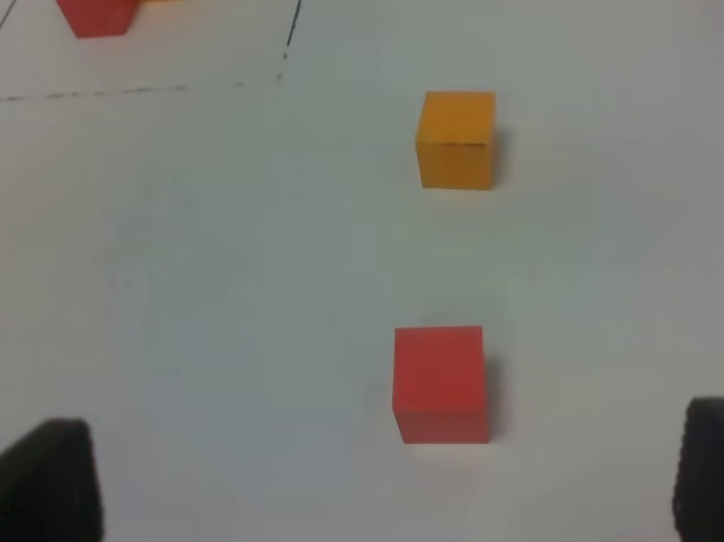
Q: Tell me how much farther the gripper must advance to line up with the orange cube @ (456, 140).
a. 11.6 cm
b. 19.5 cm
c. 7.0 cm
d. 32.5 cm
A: d.
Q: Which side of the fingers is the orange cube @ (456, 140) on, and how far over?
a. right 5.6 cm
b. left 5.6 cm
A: a.
